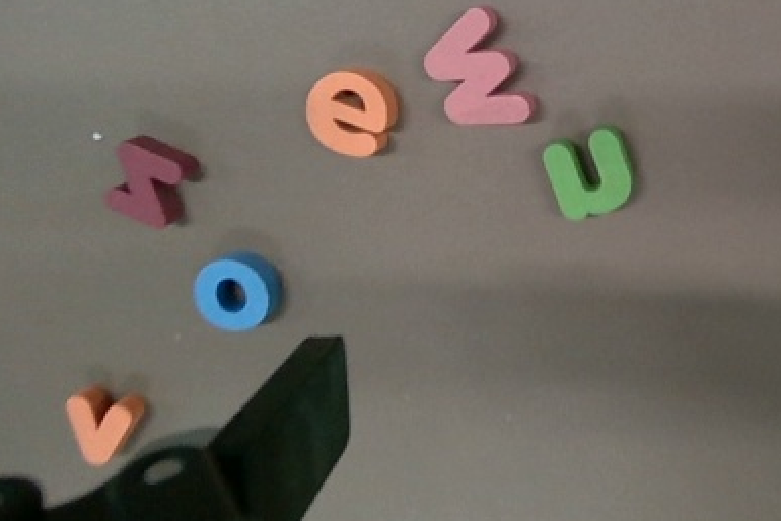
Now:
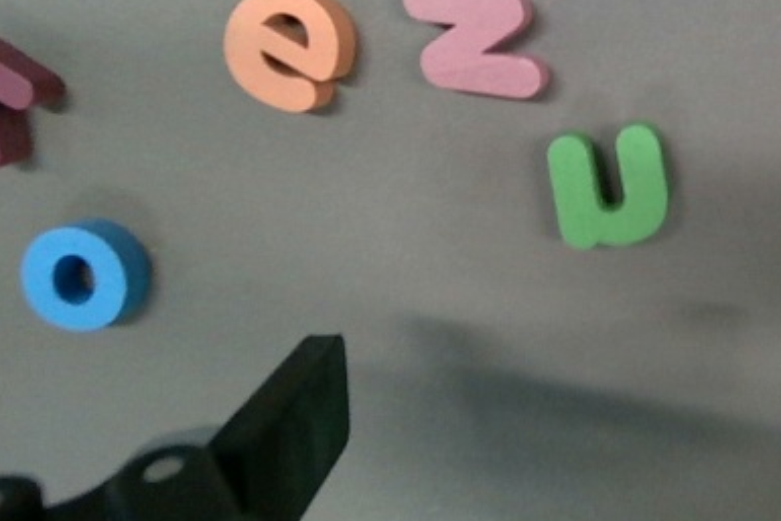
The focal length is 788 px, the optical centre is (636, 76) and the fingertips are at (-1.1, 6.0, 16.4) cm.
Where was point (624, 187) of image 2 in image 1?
[599, 172]
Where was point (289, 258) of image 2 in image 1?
[376, 259]
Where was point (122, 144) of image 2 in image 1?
[247, 197]
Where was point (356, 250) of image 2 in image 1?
[422, 246]
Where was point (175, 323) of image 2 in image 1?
[305, 316]
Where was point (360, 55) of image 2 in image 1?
[402, 109]
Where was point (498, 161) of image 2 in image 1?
[509, 168]
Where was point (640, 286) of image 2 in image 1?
[622, 239]
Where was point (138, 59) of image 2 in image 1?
[248, 136]
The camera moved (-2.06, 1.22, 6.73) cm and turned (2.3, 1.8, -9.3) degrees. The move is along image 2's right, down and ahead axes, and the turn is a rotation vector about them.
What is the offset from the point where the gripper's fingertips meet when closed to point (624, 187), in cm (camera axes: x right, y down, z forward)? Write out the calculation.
Match in image 1: (599, 172)
Lens distortion: small
Without the rotation = (599, 172) rotated by (-2.3, -1.8, 9.3) degrees = (556, 195)
Shift in x = 556 - 624 = -68 px
Pixels from centre = 556 - 636 = -80 px
Depth = (focal length * move right - pixels from centre * move ahead) / shift = (788 * (-2.06) - (-80) * 6.73) / (-68) = (-1623.28 - (-538.4)) / (-68) = -1084.88 / (-68) = 16.0 cm
Right of the camera = (x - centre x) * depth / focal length = (624 - 636) * 16.0 / 788 = -0.2 cm
Down from the camera = (y - centre y) * depth / focal length = (187 - 76) * 16.0 / 788 = 2.3 cm
Offset = (right, down, depth) - fingertips = (-0.2, 2.3, 16.0) - (-1.1, 6.0, 16.4) = (0.9, -3.7, -0.4) cm
Would closing now pinch that exact spot? no
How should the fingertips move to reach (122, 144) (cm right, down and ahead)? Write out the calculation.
Match in image 1: (247, 197)
Lens distortion: small
Without the rotation = (247, 197) rotated by (-2.3, -1.8, 9.3) degrees = (196, 164)
Shift in x = 196 - 122 = 74 px
Pixels from centre = 196 - 636 = -440 px
Depth = (focal length * move right - pixels from centre * move ahead) / shift = (788 * (-2.06) - (-440) * 6.73) / 74 = (-1623.28 - (-2961.2)) / 74 = 1337.92 / 74 = 18.1 cm
Right of the camera = (x - centre x) * depth / focal length = (122 - 636) * 18.1 / 788 = -11.8 cm
Down from the camera = (y - centre y) * depth / focal length = (144 - 76) * 18.1 / 788 = 1.6 cm
Offset = (right, down, depth) - fingertips = (-11.8, 1.6, 18.1) - (-1.1, 6.0, 16.4) = (-10.7, -4.4, 1.7) cm
Would closing now pinch that exact spot? no
